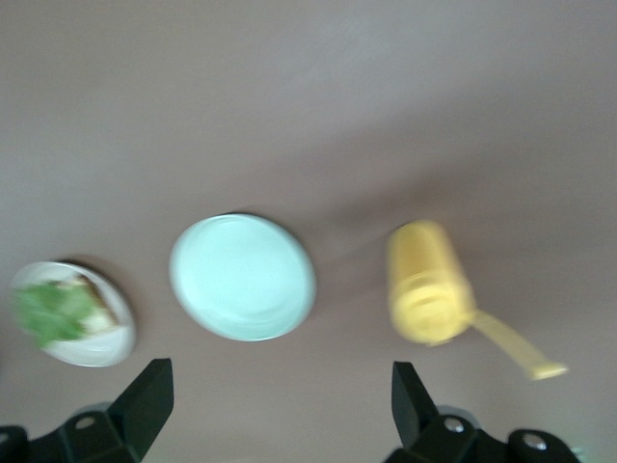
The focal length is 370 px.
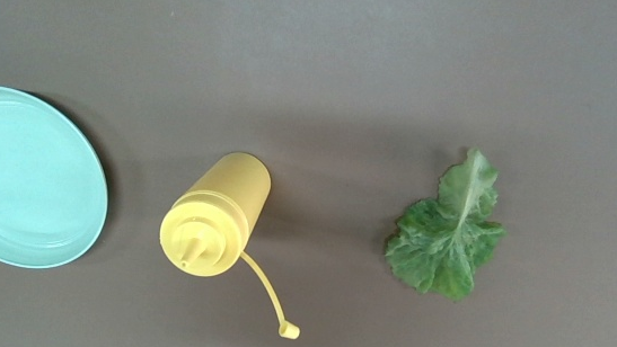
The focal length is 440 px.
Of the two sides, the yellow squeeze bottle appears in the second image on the left.
